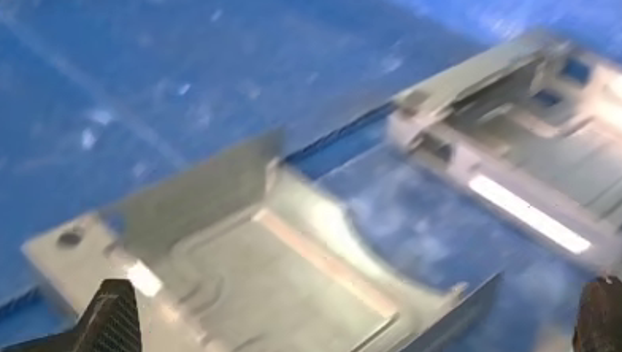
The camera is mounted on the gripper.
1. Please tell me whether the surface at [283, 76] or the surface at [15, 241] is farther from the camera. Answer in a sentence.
Given the surface at [283, 76] and the surface at [15, 241], the farther one from the lens is the surface at [283, 76].
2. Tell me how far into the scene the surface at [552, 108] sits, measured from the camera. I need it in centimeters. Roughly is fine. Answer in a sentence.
The picture puts the surface at [552, 108] at a depth of 35 centimeters.
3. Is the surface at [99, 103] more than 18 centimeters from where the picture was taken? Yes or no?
Yes
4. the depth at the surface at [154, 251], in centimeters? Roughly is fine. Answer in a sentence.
Measured from the camera, the surface at [154, 251] is 25 centimeters away.
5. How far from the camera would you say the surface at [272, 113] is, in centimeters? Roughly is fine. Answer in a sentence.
The scene depth at the surface at [272, 113] is 34 centimeters.
